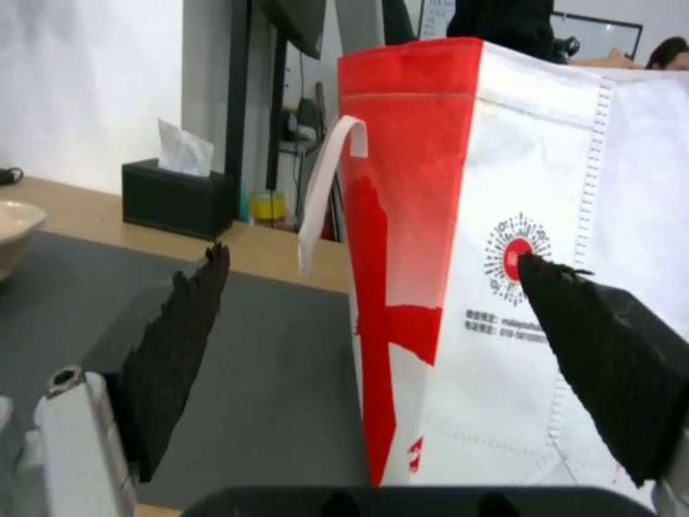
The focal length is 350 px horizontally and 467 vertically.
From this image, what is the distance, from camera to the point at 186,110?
88.2cm

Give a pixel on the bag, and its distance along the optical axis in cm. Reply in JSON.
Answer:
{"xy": [503, 251], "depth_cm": 22.5}

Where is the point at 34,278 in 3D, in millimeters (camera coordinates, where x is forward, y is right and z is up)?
(509, -454, -22)

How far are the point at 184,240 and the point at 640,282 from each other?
0.728 meters

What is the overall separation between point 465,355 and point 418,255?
60mm

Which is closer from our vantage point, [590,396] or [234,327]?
[590,396]

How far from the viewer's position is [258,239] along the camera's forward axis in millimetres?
814

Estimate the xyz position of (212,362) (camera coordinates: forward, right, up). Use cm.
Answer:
(43.4, -16.3, -9.7)

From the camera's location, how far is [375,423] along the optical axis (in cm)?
29.0

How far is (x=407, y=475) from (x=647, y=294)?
0.188 m

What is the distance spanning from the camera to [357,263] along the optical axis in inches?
11.73

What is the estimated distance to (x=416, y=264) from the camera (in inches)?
9.52

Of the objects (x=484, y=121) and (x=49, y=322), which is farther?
(x=49, y=322)

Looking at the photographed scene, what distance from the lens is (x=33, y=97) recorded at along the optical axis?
0.866m

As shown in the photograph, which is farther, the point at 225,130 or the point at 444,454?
the point at 225,130

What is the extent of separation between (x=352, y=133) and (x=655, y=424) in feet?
0.791

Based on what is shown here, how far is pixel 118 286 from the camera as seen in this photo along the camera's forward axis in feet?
1.742

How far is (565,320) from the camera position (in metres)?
0.098
